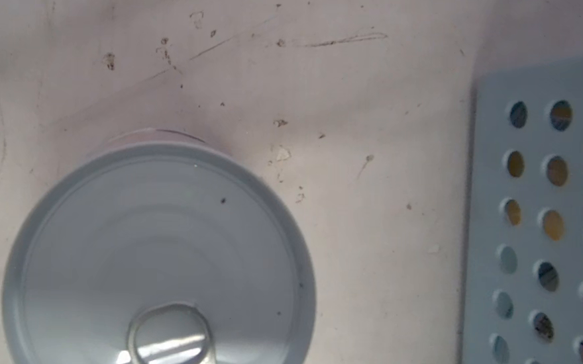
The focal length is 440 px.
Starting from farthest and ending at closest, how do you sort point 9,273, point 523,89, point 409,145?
point 409,145 → point 523,89 → point 9,273

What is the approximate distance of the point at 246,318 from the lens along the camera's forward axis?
0.11 meters

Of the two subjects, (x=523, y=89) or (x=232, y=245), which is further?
(x=523, y=89)

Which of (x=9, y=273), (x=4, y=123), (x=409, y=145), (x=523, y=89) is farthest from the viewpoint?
(x=409, y=145)

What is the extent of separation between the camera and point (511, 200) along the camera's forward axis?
171mm

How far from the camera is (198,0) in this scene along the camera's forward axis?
15.2 centimetres

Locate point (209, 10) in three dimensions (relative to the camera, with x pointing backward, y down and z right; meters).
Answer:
(-0.154, -0.056, -0.029)

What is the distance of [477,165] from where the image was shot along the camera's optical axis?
18.4 cm

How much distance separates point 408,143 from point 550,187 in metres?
0.04

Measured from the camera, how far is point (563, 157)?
149mm

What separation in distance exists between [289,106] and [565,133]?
0.08 metres

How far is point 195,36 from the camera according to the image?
0.15 metres

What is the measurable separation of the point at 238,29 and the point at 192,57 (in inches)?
0.73

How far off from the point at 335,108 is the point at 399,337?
0.290 feet

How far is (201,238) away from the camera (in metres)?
0.10

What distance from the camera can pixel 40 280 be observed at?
0.09 m

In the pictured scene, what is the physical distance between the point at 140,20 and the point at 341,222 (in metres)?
0.10

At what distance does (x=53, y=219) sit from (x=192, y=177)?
33 millimetres

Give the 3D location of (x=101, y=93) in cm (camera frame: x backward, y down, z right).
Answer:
(-14.6, -2.9, -6.7)

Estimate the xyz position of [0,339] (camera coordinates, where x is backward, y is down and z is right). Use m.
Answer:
(-0.147, 0.056, -0.108)

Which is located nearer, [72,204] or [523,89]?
[72,204]

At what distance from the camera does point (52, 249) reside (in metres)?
0.09

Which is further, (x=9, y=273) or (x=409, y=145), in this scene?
(x=409, y=145)
